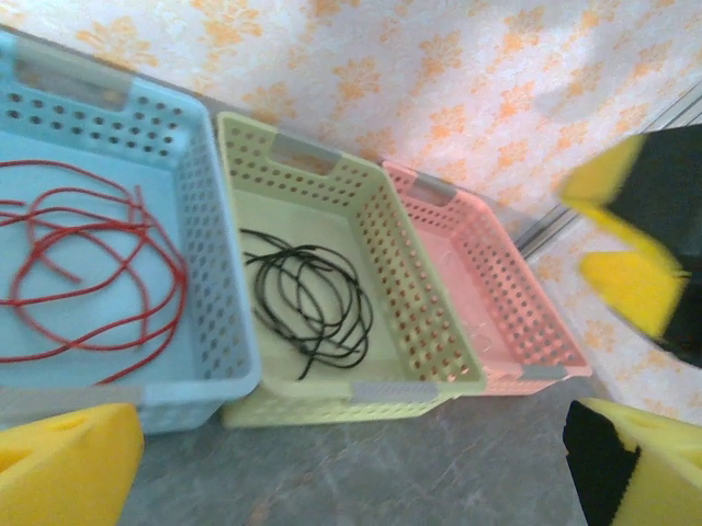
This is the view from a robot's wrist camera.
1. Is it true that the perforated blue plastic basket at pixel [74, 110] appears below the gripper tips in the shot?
no
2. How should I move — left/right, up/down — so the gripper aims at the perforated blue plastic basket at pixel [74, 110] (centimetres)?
left 23.8 / up 3.2
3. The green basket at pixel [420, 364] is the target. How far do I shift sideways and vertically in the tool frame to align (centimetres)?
right 6.7 / down 19.7
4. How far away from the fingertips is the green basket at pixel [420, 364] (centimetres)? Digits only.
33.7
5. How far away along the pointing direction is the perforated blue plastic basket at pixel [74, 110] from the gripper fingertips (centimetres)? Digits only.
31.2
